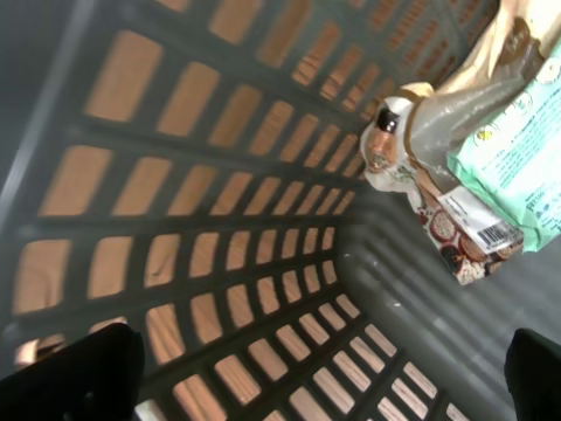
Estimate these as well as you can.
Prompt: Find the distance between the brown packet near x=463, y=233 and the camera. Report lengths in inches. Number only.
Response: 9.0

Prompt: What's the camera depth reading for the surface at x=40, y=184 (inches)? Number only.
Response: 4.6

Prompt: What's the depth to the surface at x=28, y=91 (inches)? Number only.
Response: 3.9

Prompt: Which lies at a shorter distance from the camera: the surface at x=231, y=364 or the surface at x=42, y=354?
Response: surface at x=42, y=354

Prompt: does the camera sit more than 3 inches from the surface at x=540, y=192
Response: yes

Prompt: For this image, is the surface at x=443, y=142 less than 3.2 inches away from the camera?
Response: no

